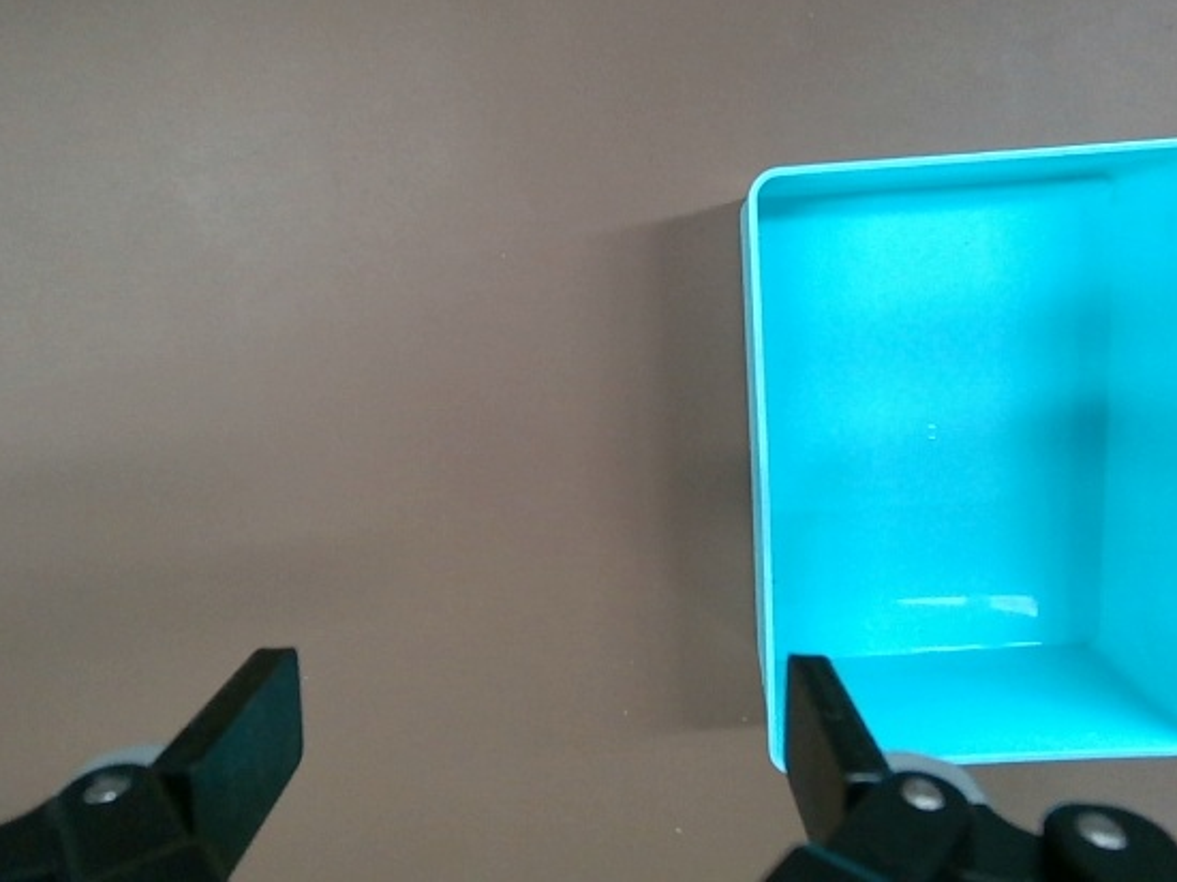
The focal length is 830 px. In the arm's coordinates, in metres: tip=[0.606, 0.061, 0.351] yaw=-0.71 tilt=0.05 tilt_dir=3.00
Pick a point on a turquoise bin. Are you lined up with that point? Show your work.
Turquoise bin: pixel (1000, 341)
Going straight down, the gripper lands at: (606, 386)
Offset right in the image ≈ 0.239 m
Offset up in the image ≈ 0.026 m
Image right, in the arm's axes = (cos(yaw), sin(yaw)) = (cos(-0.71), sin(-0.71)) = (0.758, -0.652)
Image up, in the arm's axes = (-sin(yaw), cos(yaw)) = (0.652, 0.758)
Move = offset right × image right + offset up × image up = 0.239 × (0.758, -0.652) + 0.026 × (0.652, 0.758) = (0.198, -0.136) m
Target = tip + move = (0.606, 0.061) + (0.198, -0.136) = (0.804, -0.075) m
Distance to move = √(0.198² + (-0.136)²) = 0.240 m
Lined up (within 0.02 m)? 0.240 ≥ 0.02, so no
